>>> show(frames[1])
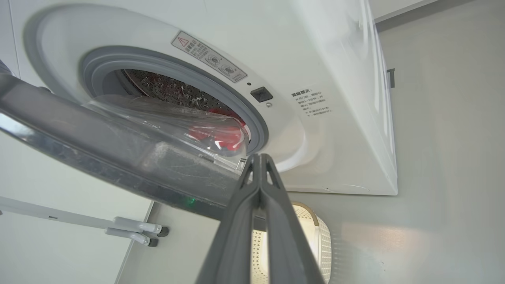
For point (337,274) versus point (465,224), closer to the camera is point (465,224).
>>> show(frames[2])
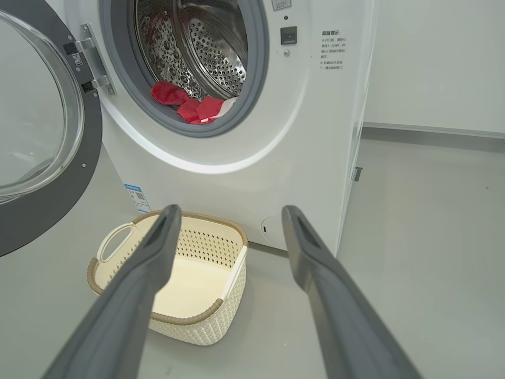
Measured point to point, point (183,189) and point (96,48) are 31 centimeters apart.
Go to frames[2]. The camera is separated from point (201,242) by 54 centimeters.
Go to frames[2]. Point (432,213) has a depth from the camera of 61 centimeters.
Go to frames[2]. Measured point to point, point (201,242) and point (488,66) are 90 centimeters apart.
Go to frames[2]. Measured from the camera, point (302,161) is 42 centimeters away.
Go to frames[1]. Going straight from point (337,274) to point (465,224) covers 27 centimeters.
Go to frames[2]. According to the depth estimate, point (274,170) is 45 centimeters from the camera.
